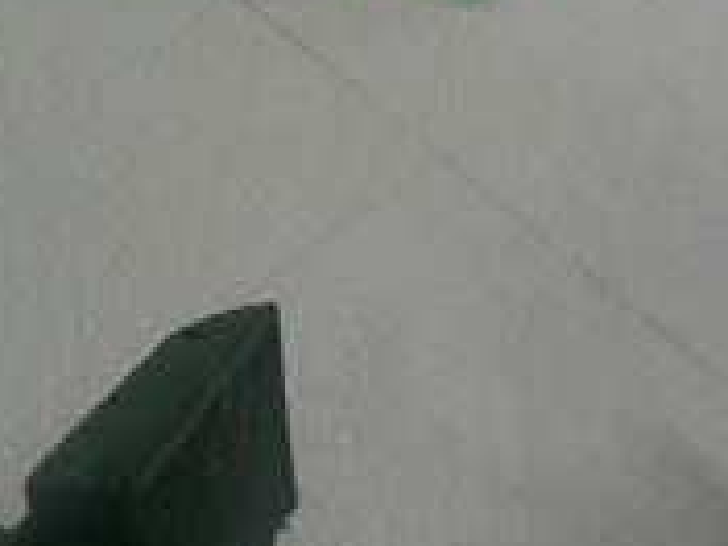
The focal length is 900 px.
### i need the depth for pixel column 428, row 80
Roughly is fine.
0.18 m

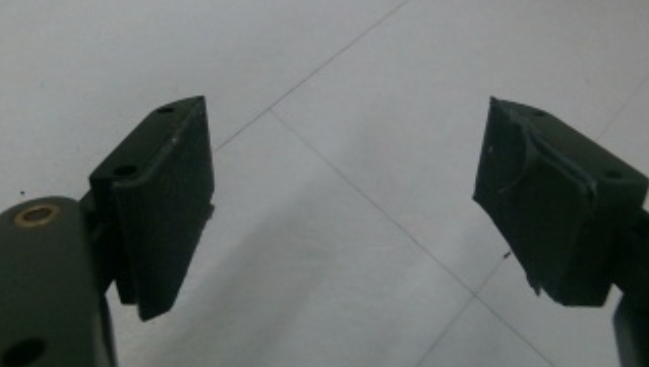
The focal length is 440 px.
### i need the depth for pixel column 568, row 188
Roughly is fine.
0.08 m

